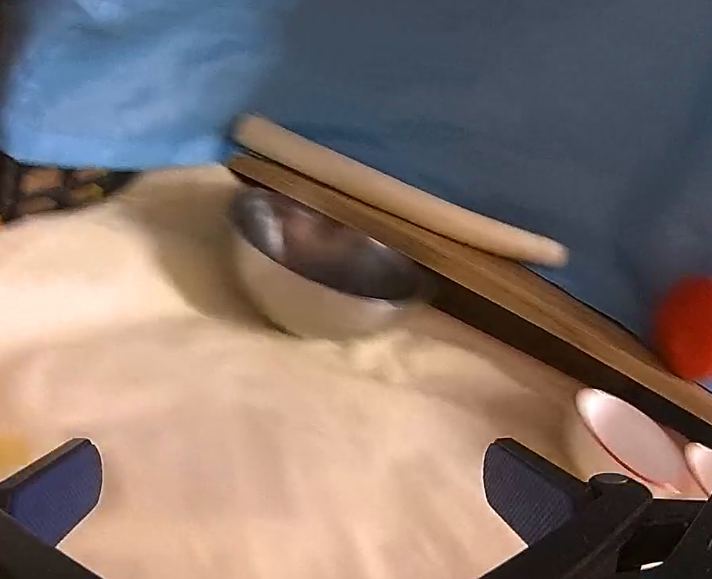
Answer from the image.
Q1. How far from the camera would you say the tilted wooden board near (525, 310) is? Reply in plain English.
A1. Approximately 36.2cm.

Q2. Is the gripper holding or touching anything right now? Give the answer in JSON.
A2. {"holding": null, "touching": null, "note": "the fingers are open with nothing between them"}

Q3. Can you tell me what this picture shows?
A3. A slightly blurry view past two gripper fingers shows a metal bowl on a cream cloth next to a long wooden piece, with a pale rod, a round red object, pinkish-white rounded items and blue fabric nearby.

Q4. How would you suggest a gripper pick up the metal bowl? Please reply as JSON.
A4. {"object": "metal bowl", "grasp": "pinch the rim with one finger inside and one outside", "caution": "lift it level and avoid bumping the wooden piece beside it"}

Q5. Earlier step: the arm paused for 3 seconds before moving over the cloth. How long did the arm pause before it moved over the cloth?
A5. The arm paused for 3 seconds.

